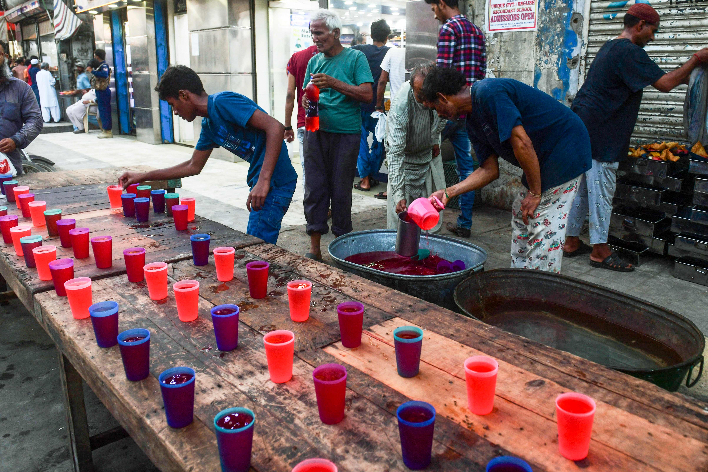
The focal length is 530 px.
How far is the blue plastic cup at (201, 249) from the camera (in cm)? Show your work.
Edge pixels: (200, 233), (200, 265)
Actual size ≈ 14.3 cm
Size in the image = 265 - 233 = 32 px
Distance = focal length · actual size / size in the image = 530 · 14.3 / 32 = 236.8 cm
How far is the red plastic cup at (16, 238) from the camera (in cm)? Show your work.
Edge pixels: (20, 225), (20, 256)
Actual size ≈ 14.6 cm
Size in the image = 256 - 225 = 31 px
Distance = focal length · actual size / size in the image = 530 · 14.6 / 31 = 249.6 cm
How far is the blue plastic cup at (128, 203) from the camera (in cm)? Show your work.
Edge pixels: (128, 193), (128, 217)
Actual size ≈ 14.0 cm
Size in the image = 217 - 193 = 24 px
Distance = focal length · actual size / size in the image = 530 · 14.0 / 24 = 309.2 cm
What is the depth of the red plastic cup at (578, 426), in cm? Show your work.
Edge pixels: (575, 392), (575, 460)
Actual size ≈ 14.8 cm
Size in the image = 460 - 392 = 68 px
Distance = focal length · actual size / size in the image = 530 · 14.8 / 68 = 115.4 cm
